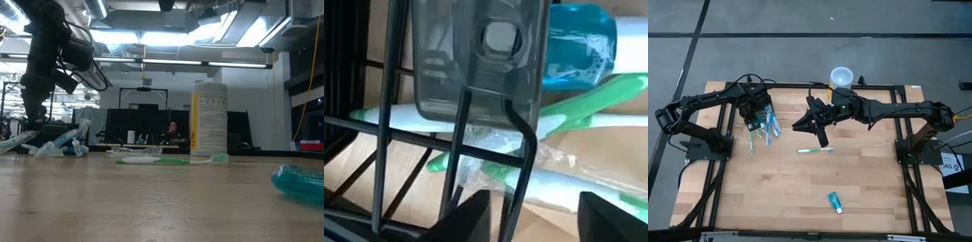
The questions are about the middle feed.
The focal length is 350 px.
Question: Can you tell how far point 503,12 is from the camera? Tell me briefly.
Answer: Close to 87 millimetres.

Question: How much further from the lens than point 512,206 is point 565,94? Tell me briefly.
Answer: I'd say 53 millimetres.

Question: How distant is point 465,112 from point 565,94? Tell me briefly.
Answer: It comes to 76 millimetres.

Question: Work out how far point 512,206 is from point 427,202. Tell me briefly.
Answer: It comes to 104 millimetres.

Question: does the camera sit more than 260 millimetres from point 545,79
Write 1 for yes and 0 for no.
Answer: 0

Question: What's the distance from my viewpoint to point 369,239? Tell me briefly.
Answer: Roughly 198 millimetres.

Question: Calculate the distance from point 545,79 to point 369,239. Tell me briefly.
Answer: Looks like 137 millimetres.

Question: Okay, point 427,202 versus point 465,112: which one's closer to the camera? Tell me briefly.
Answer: Looks like point 465,112.

